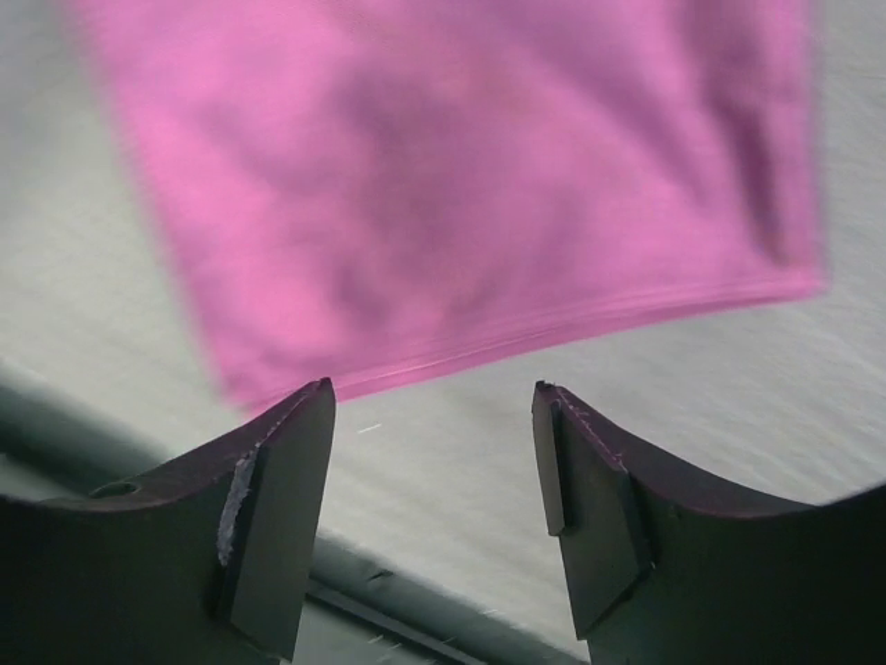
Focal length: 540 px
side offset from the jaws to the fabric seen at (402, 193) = Left by 0.014 meters.
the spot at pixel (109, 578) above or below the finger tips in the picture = Below.
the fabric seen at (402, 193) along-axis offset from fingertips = 0.091 meters.
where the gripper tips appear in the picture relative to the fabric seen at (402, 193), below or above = Below.
